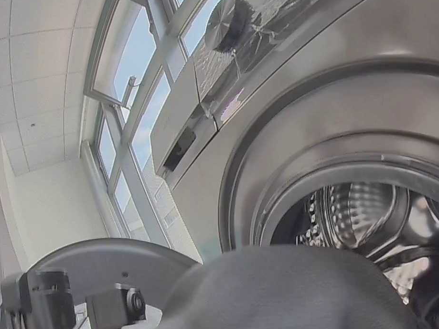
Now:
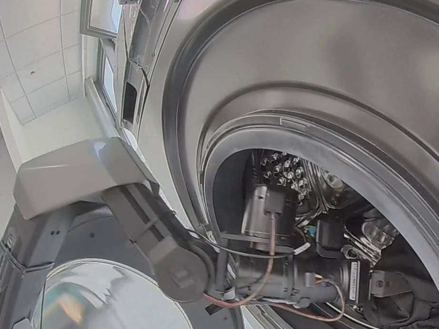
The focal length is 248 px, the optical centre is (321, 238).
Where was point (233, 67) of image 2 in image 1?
[332, 117]
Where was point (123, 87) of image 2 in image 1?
[178, 132]
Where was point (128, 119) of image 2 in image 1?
[168, 167]
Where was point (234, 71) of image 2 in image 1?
[333, 120]
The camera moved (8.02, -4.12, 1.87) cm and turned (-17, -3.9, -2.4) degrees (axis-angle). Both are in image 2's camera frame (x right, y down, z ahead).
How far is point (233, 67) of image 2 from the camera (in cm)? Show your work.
Same point in image 1: (332, 117)
Lens distortion: too large to triangulate
Estimated depth ≈ 13.1 cm
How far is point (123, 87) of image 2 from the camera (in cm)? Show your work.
Same point in image 1: (178, 132)
Lens distortion: too large to triangulate
Estimated depth ≈ 22.5 cm
